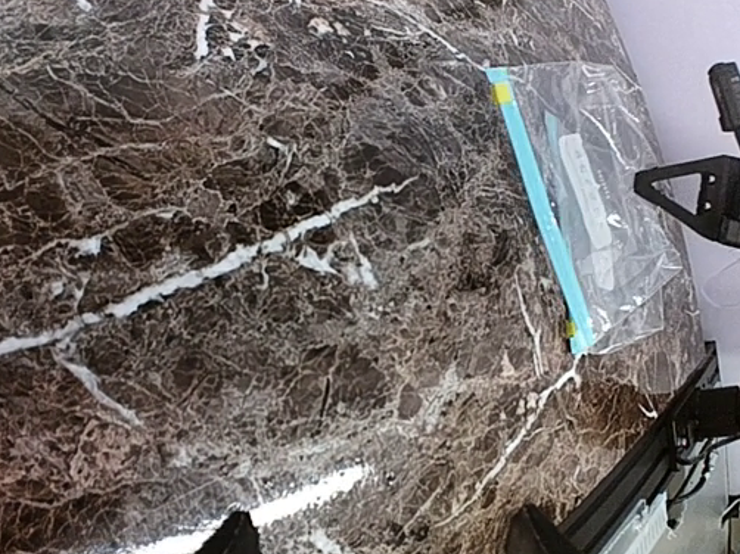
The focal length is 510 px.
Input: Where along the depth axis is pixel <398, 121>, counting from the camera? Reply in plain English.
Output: About 27.3 centimeters.
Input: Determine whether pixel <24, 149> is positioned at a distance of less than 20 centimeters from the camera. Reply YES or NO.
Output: YES
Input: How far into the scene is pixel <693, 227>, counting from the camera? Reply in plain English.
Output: It's 33.6 centimeters away.
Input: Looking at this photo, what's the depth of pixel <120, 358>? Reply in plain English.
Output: Pixel <120, 358> sits about 15.9 centimeters away.
